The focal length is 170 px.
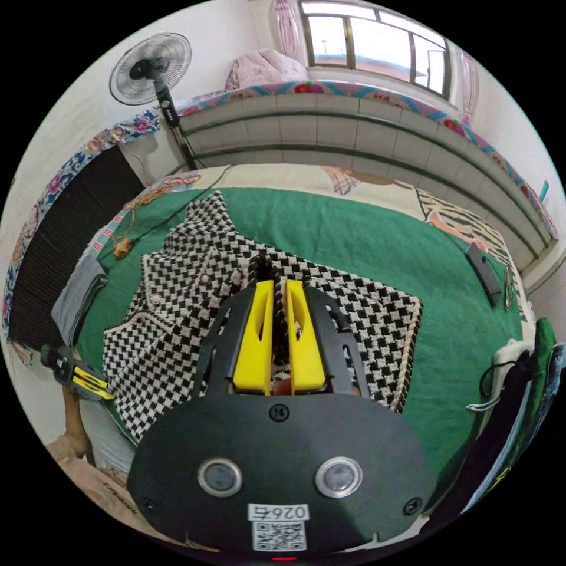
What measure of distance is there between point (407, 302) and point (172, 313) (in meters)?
0.486

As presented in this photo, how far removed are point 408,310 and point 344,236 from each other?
0.744 ft

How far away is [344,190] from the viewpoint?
485mm

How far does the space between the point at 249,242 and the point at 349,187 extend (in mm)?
411

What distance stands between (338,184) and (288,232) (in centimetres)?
30.8

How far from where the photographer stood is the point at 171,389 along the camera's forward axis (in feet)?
0.821

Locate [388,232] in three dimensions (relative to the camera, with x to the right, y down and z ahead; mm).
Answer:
(276, -149, 376)

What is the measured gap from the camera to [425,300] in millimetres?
297

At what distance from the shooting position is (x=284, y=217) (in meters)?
0.427

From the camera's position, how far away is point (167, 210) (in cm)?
54.8

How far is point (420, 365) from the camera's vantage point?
245 mm

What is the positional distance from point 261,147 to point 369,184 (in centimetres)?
95.6

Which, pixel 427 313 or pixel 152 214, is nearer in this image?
pixel 427 313

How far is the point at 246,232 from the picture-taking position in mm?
422

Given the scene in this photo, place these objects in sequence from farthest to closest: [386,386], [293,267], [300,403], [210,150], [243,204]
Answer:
[210,150]
[243,204]
[293,267]
[386,386]
[300,403]

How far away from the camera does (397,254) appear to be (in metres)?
0.349

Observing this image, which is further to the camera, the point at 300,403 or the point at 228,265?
the point at 228,265

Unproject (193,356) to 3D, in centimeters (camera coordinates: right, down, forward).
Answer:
(-17.0, 12.8, 26.7)

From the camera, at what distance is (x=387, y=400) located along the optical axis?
212mm

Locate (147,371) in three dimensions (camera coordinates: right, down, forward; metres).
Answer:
(-0.300, 0.182, 0.261)

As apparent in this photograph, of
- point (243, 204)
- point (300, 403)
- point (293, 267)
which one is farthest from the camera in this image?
point (243, 204)

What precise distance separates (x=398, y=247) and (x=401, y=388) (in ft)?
1.056
